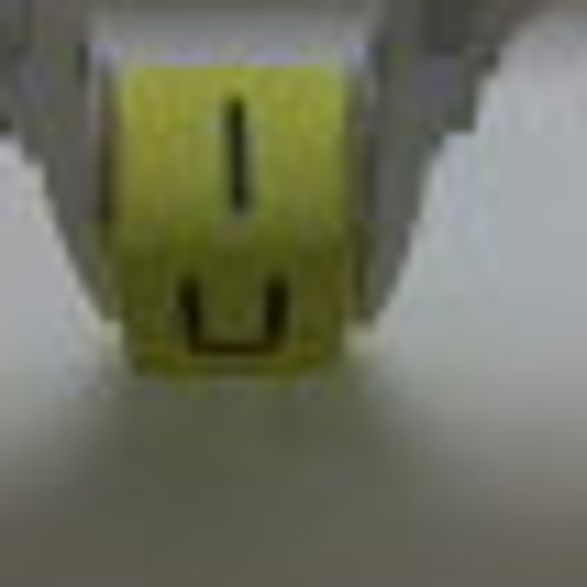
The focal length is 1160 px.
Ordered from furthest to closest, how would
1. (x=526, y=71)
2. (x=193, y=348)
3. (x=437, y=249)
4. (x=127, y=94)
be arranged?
(x=526, y=71) → (x=437, y=249) → (x=193, y=348) → (x=127, y=94)

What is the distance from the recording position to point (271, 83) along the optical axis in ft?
0.592

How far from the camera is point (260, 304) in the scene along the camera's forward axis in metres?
0.189

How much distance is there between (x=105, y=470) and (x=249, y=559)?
1.10 inches

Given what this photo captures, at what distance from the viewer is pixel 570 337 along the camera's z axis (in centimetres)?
21.0

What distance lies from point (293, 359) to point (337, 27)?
101 mm

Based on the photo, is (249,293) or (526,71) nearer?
(249,293)

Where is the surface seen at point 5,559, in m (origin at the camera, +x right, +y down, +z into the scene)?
(-0.044, 0.040, 0.178)

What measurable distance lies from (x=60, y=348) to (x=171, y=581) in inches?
1.92

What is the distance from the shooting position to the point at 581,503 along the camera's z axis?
0.188 m

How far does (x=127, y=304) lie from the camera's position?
0.611ft

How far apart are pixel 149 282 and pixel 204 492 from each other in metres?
0.035

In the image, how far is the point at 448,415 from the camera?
0.198 metres

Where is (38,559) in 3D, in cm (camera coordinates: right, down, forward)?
(-3.9, 4.0, 17.8)

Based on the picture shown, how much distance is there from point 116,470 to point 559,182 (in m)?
0.108

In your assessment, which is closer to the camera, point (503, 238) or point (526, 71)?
point (503, 238)

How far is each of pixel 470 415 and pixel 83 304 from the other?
72mm

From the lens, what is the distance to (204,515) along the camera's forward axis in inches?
7.25

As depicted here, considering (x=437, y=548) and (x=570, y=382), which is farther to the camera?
(x=570, y=382)

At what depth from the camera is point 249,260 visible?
0.577 feet

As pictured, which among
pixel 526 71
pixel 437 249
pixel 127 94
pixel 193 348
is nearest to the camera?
pixel 127 94

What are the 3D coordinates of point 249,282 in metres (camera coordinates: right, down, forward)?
(-0.007, -0.002, 0.182)

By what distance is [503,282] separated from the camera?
21.8 centimetres
